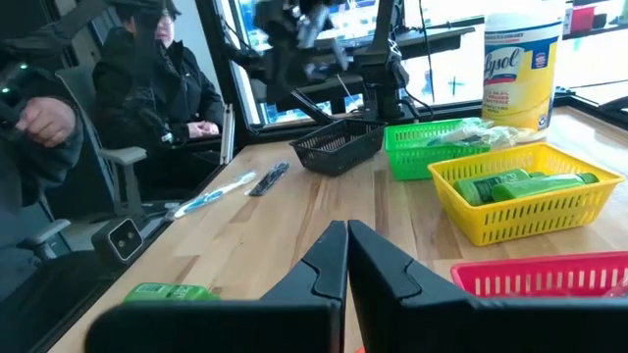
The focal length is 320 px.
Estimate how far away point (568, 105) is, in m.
0.67
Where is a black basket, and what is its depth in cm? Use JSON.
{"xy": [341, 147], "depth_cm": 54.1}
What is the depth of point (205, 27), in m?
0.70
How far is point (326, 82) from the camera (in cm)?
107.5
